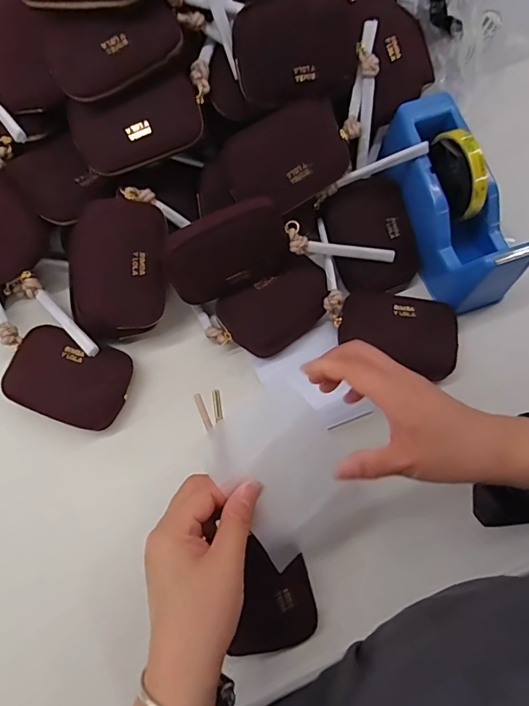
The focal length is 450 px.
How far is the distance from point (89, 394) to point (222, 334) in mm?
138

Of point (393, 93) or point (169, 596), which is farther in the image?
point (393, 93)

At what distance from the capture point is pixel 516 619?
272mm

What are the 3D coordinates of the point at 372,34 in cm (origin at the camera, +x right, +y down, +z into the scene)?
(10.5, -30.9, 43.8)

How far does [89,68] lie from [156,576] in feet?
1.366

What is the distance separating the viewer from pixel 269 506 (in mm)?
326

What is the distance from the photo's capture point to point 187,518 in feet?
0.956

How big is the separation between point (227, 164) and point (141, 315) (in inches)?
6.50

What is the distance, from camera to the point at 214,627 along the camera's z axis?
267 millimetres

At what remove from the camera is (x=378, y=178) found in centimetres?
47.7

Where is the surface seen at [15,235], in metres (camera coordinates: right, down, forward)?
(-0.245, -0.115, 0.444)

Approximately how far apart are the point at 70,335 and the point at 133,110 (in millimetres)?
215

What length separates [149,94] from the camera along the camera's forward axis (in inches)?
16.14

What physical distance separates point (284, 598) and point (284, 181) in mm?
364

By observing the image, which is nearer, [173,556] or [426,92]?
[173,556]

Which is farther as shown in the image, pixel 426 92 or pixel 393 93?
pixel 426 92

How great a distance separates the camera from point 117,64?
15.74 inches

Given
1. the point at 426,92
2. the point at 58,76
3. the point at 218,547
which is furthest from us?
the point at 426,92

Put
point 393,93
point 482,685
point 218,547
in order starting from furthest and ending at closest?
point 393,93, point 218,547, point 482,685

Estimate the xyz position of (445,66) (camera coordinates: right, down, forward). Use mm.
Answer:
(204, -323, 508)

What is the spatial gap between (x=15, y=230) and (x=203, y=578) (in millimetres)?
369

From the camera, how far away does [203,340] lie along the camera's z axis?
46.2 centimetres

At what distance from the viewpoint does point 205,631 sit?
0.865 feet
